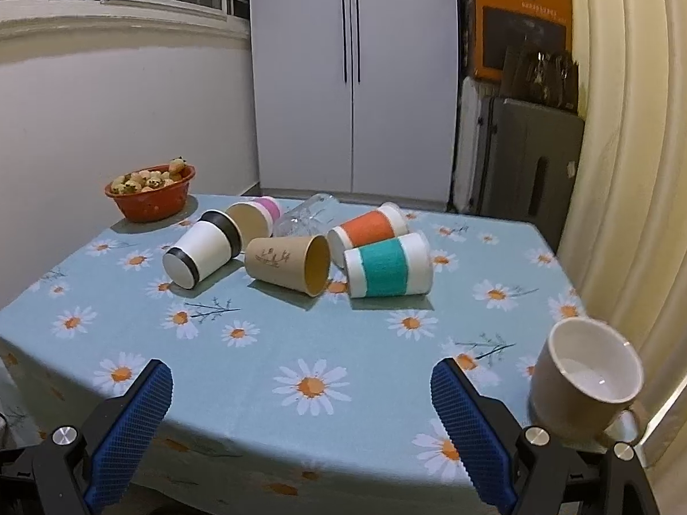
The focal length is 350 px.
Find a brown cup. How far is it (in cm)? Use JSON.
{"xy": [295, 263], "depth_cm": 38.1}
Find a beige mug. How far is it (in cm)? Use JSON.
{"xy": [588, 377], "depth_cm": 22.1}
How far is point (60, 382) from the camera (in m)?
0.313
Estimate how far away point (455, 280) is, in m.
0.429
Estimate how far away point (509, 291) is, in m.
0.397
